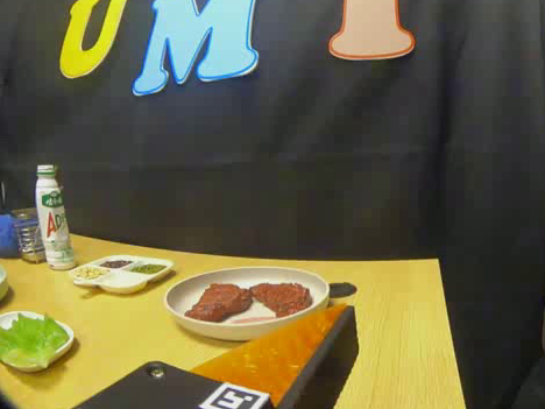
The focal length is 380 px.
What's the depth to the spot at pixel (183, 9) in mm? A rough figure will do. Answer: about 797 mm
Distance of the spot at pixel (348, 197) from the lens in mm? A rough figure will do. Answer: about 680 mm
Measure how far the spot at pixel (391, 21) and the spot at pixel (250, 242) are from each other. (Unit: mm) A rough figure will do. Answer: about 556 mm
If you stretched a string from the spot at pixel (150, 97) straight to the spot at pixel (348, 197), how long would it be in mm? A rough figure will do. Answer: about 542 mm
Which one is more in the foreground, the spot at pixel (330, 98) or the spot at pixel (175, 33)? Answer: the spot at pixel (330, 98)
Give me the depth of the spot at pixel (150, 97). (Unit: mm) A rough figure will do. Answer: about 852 mm
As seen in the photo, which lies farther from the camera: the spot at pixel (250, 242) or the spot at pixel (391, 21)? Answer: the spot at pixel (250, 242)
